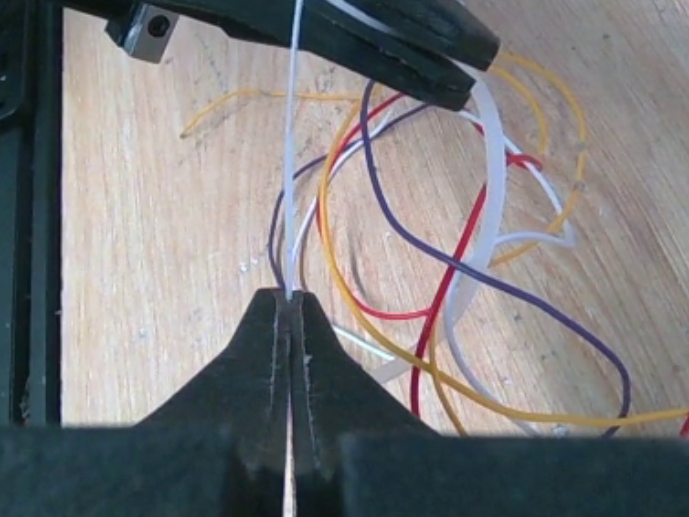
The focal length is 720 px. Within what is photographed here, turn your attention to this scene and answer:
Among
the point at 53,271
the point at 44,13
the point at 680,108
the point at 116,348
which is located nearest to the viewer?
the point at 680,108

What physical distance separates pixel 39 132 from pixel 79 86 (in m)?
0.033

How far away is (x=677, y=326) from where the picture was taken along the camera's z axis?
0.232m

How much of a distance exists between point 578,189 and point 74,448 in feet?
0.823

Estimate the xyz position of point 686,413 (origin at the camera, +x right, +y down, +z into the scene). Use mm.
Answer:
(102, 46, 221)

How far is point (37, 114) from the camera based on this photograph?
38.3 centimetres

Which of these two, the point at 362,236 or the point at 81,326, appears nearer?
the point at 362,236

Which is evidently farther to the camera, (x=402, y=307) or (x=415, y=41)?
(x=402, y=307)

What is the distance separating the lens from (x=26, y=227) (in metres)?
0.351

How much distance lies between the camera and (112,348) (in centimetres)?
30.2

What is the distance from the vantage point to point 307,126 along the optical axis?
1.039 ft

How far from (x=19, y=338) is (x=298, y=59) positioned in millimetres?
183

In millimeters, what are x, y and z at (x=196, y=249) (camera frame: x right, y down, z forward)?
(-64, -4, 309)

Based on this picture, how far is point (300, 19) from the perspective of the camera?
0.116 meters

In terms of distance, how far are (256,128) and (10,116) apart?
0.150 meters

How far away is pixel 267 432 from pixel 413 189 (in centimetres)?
21.6

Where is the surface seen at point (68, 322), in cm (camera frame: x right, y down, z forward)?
(-12.3, 2.8, 31.6)

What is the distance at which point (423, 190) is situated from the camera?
28.4 centimetres

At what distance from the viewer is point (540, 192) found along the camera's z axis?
267 mm

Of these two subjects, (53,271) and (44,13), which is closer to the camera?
(53,271)

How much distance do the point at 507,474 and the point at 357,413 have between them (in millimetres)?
52

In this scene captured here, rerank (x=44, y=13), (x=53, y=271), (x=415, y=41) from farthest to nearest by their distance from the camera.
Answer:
(x=44, y=13), (x=53, y=271), (x=415, y=41)

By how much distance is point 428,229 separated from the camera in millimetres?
276
